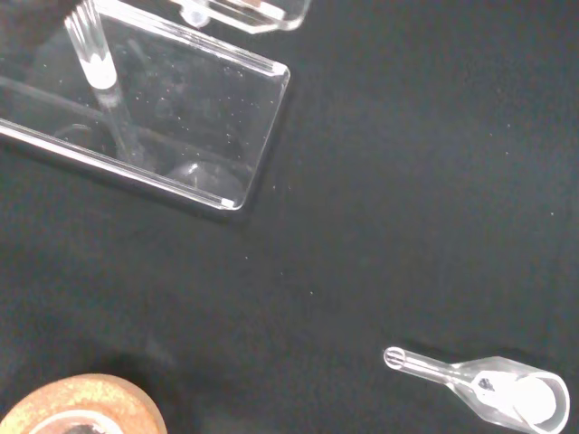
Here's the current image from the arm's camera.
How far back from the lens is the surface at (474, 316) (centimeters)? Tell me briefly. 32.0 centimetres.
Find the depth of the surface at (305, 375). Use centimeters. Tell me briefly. Its depth is about 29.8 centimetres.
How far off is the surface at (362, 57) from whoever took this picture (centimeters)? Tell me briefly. The depth is 34.5 centimetres.
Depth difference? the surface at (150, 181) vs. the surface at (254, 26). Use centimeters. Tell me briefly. Estimated 15.7 centimetres.
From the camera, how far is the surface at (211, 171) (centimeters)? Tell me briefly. It's about 31.3 centimetres away.
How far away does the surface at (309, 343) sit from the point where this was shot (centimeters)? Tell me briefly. Depth: 30.2 centimetres.
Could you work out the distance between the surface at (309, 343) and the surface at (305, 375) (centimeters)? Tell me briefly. About 1.7 centimetres, straight-line.
